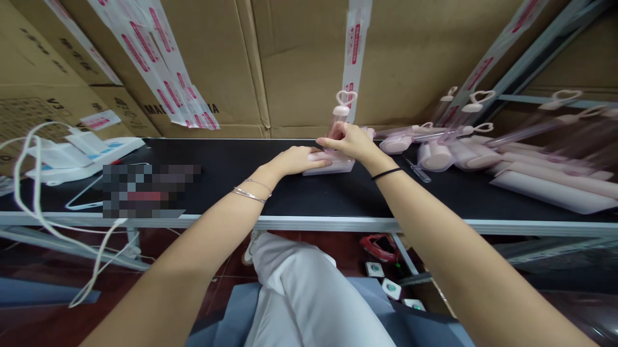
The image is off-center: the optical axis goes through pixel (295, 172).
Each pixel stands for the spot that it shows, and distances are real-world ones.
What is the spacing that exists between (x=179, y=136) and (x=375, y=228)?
67.3cm

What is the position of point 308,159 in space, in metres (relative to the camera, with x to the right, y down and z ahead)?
(0.024, -0.032, 0.291)

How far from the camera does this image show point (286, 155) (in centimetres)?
27.7

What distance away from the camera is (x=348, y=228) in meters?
0.235

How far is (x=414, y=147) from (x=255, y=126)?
1.592 feet

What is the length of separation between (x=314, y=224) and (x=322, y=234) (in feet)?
2.761

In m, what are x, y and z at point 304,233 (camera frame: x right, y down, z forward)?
(0.053, 0.508, 0.960)

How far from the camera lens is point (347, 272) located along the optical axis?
79.5 centimetres

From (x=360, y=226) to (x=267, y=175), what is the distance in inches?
7.00

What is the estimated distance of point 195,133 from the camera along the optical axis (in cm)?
52.6

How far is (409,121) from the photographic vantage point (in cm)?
47.9

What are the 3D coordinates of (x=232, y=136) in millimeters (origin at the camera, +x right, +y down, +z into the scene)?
(-220, -166, 532)

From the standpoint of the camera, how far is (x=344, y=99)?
1.438ft

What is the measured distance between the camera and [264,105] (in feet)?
1.497

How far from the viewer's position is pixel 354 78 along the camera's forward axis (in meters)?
0.401

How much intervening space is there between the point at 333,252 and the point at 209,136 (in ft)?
3.174

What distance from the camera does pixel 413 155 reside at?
41.9 cm

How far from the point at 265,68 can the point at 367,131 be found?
358 mm
